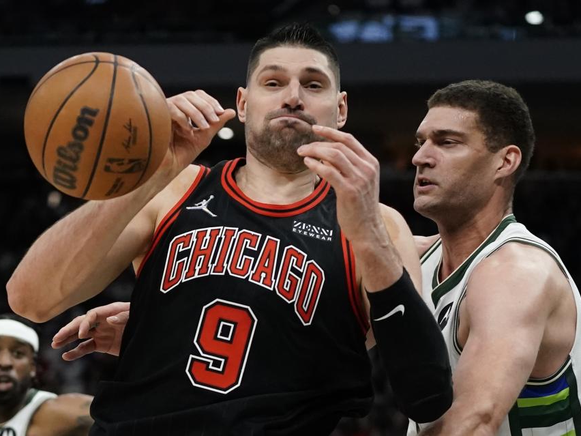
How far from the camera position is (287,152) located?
2.79 metres

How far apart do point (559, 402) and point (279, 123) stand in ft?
4.41

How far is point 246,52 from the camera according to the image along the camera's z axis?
12092mm

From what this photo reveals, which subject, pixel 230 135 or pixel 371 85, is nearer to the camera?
pixel 371 85

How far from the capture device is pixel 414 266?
2.74 metres

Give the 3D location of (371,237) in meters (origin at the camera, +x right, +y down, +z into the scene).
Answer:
(0.22, 0.05, 2.36)

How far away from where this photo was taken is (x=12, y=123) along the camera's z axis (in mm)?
15547

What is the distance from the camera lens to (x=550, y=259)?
296cm

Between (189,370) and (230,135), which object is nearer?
(189,370)

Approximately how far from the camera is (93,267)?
8.40 feet

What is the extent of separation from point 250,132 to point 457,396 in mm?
1062

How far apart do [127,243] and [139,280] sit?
0.13m

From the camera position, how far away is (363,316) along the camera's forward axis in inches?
108

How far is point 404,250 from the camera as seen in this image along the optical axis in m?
2.75

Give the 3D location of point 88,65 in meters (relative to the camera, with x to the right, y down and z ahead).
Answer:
(-0.56, -0.42, 2.41)

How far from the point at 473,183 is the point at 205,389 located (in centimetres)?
136

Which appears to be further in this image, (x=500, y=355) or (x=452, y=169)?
(x=452, y=169)

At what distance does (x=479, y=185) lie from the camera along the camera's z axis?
3301mm

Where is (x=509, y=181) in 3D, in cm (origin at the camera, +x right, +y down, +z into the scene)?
(85, -14, 338)

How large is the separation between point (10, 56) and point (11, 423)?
8.06 m

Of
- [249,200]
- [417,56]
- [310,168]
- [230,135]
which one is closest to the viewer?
[310,168]

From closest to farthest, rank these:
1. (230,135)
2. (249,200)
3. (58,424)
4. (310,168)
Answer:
1. (310,168)
2. (249,200)
3. (58,424)
4. (230,135)

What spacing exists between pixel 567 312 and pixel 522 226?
42 centimetres
